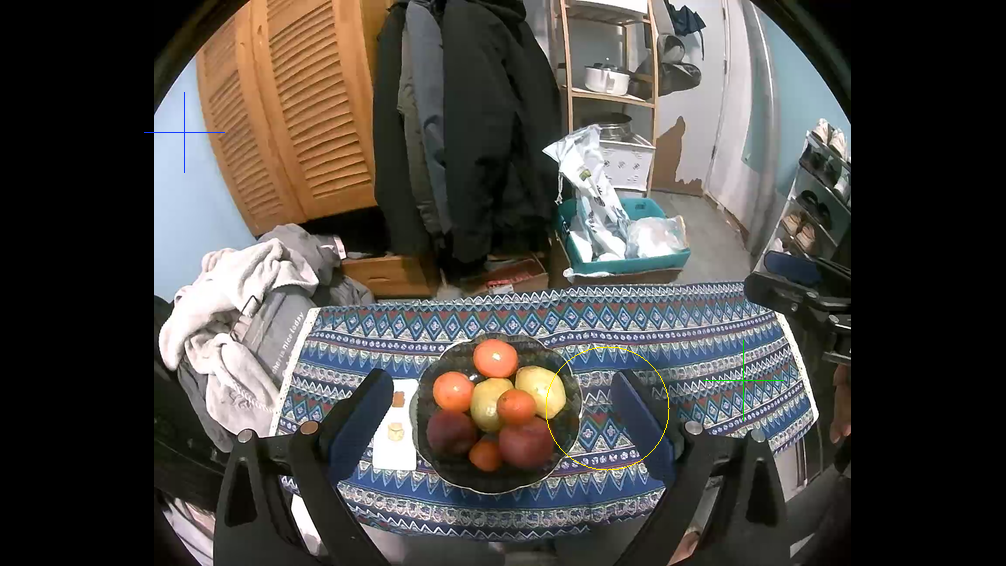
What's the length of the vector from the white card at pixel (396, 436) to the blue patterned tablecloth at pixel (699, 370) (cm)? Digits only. 53.3
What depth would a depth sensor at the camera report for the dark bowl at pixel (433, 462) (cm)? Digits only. 29.1
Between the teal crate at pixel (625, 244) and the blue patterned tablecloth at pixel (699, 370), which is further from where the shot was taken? teal crate
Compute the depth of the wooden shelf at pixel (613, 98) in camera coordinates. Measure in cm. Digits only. 58.8
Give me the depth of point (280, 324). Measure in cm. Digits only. 42.8
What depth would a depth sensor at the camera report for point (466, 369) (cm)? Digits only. 40.0
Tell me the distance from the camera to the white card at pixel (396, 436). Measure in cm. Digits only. 35.0
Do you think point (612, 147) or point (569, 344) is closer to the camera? point (569, 344)
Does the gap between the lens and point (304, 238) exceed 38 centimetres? Yes.
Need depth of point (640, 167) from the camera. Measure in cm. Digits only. 70.3
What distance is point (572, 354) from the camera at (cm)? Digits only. 40.9
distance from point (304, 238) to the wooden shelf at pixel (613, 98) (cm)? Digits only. 103.6
